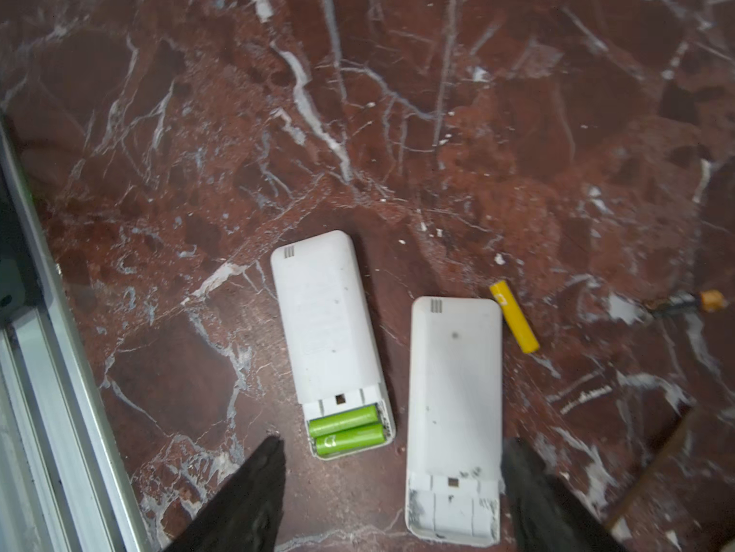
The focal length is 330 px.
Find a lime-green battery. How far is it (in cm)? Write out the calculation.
Location: (364, 436)
Endpoints: (316, 447), (384, 432)
Apparent span = sqrt((384 - 316)^2 + (447 - 432)^2) = 70 px
True span ≈ 4.3 cm
Distance from the camera = focal length * true span / apparent span = 330 * 4.3 / 70 = 20.3 cm
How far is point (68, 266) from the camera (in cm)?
25.2
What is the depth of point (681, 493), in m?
0.183
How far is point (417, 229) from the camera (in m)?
0.222
